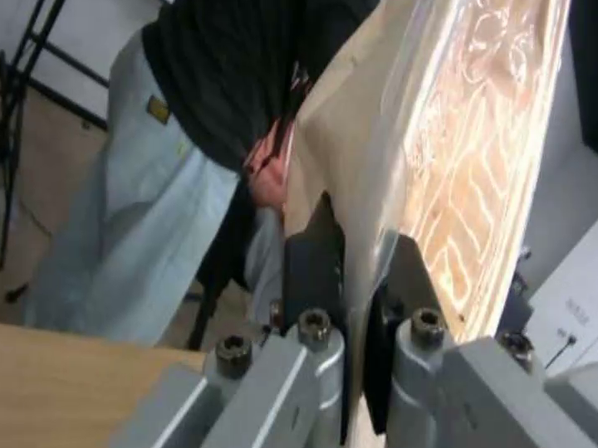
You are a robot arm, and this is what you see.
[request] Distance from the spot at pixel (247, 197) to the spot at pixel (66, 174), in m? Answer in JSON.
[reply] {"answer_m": 1.13}
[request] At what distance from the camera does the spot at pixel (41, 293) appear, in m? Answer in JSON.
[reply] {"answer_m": 1.12}
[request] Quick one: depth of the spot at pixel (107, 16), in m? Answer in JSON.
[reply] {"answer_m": 2.29}
